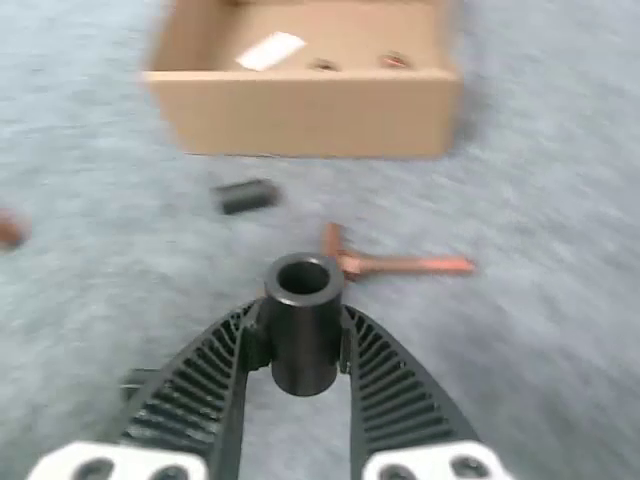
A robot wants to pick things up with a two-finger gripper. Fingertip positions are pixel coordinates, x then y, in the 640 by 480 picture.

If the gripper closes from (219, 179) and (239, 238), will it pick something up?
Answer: No

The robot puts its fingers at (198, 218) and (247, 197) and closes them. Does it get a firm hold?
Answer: No

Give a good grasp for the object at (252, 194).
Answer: [[186, 210], [308, 197]]

